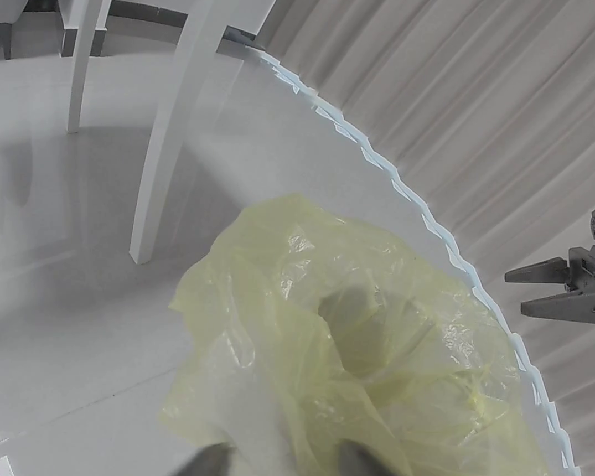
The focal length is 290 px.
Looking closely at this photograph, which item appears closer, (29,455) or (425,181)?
(29,455)

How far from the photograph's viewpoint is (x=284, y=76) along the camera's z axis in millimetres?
1688

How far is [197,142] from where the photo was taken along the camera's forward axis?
27.26 inches

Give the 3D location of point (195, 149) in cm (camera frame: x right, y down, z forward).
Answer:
(-24.0, -21.8, 66.6)

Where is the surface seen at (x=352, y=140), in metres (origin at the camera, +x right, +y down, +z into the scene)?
(0.283, -0.503, 1.466)

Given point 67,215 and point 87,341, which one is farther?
point 67,215

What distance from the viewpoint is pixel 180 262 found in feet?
1.420

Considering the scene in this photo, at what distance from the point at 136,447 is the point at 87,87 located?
0.860 meters

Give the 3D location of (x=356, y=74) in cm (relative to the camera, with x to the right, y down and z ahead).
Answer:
(30.9, -86.1, 143.4)

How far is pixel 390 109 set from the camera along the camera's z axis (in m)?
1.358

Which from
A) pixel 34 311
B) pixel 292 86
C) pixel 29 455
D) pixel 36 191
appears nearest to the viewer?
pixel 29 455

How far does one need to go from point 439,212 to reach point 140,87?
1.238 meters

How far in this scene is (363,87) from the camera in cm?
140.3

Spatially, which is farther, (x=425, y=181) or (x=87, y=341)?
(x=425, y=181)

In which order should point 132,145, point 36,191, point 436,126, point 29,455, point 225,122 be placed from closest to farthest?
1. point 29,455
2. point 36,191
3. point 132,145
4. point 225,122
5. point 436,126

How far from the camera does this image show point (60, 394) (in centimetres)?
22.1

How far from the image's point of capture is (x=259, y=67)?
1574 millimetres

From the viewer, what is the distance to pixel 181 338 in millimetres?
352

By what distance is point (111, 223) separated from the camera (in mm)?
410

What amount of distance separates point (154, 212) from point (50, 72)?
2.391 feet

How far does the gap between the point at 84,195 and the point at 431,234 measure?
4.005 feet

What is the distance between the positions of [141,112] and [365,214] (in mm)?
709

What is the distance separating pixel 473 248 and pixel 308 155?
0.796 metres
